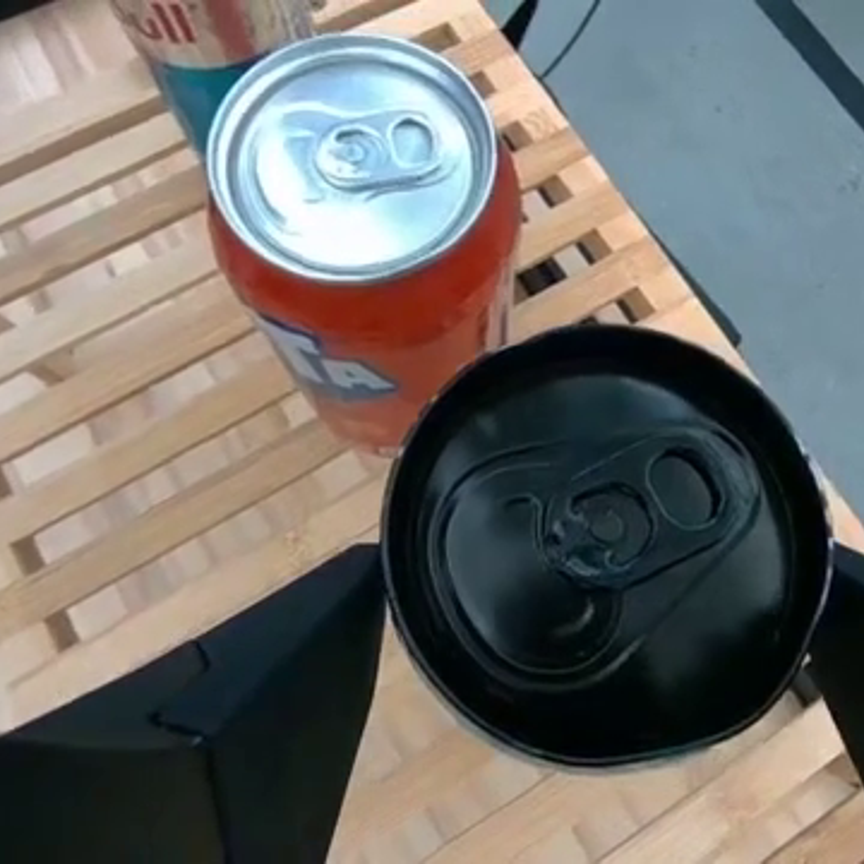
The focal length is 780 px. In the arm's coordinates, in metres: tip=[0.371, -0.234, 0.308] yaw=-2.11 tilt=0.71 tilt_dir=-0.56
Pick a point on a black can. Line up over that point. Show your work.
Black can: at (606, 541)
Going straight down, the gripper lands at: (603, 572)
Offset right in the picture ~ -0.002 m
Offset up in the picture ~ 0.001 m
Picture right, in the arm's axes = (cos(yaw), sin(yaw)) = (cos(-2.11), sin(-2.11)) = (-0.513, -0.858)
Picture up, in the arm's axes = (-sin(yaw), cos(yaw)) = (0.858, -0.513)
Move = offset right * picture right + offset up * picture up = -0.002 * (-0.513, -0.858) + 0.001 * (0.858, -0.513) = (0.002, 0.001) m
New position = tip + move = (0.371, -0.234) + (0.002, 0.001) = (0.373, -0.233) m
Length of the move = sqrt(0.002**2 + 0.001**2) = 0.002 m
Already lined up (within 0.02 m)? 0.002 < 0.02, so yes
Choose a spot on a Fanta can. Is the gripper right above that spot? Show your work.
Fanta can: at (354, 229)
Going straight down, the gripper lands at: (603, 572)
Offset right in the picture ~ -0.043 m
Offset up in the picture ~ 0.066 m
Picture right, in the arm's axes = (cos(yaw), sin(yaw)) = (cos(-2.11), sin(-2.11)) = (-0.513, -0.858)
Picture up, in the arm's axes = (-sin(yaw), cos(yaw)) = (0.858, -0.513)
Move = offset right * picture right + offset up * picture up = -0.043 * (-0.513, -0.858) + 0.066 * (0.858, -0.513) = (0.079, 0.003) m
New position = tip + move = (0.371, -0.234) + (0.079, 0.003) = (0.450, -0.231) m
Length of the move = sqrt(0.079**2 + 0.003**2) = 0.079 m
Lined up (within 0.02 m)? 0.079 >= 0.02, so no
